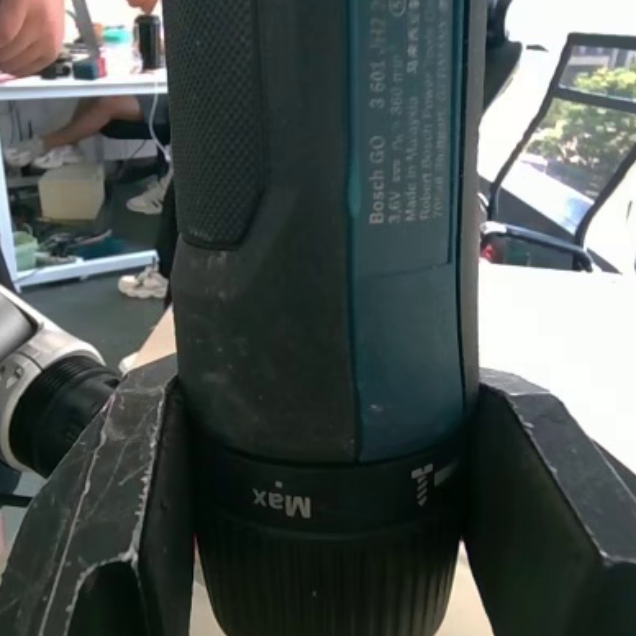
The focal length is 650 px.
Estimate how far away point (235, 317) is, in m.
0.071
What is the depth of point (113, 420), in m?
0.075
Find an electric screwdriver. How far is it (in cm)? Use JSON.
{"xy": [325, 43], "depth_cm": 6.1}
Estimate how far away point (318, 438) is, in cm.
7.2
